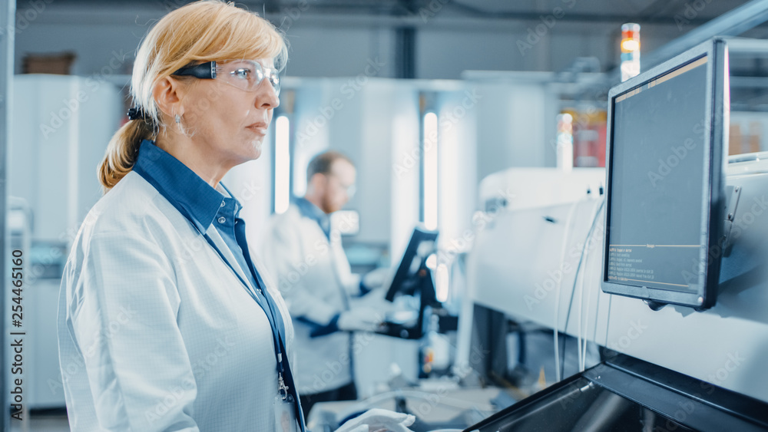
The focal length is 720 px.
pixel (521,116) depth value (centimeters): 341.8
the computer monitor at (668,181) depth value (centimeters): 107.0
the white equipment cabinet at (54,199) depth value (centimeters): 360.5
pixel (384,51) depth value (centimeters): 423.0
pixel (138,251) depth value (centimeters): 114.6
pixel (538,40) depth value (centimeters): 436.8
